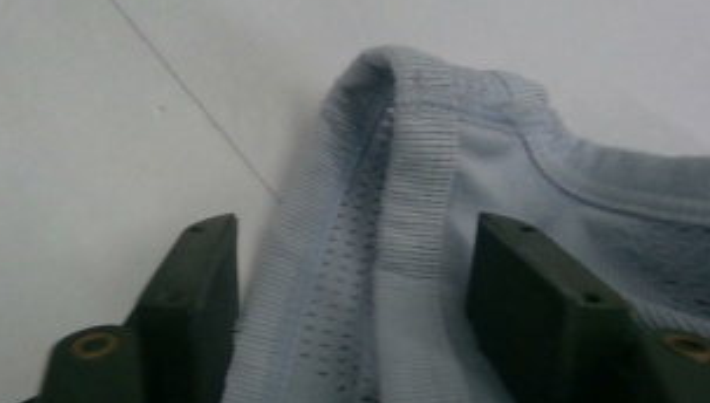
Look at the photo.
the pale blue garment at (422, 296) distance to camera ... 9 centimeters
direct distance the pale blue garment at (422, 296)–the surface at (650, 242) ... 4 centimeters
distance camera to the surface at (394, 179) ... 10 centimeters
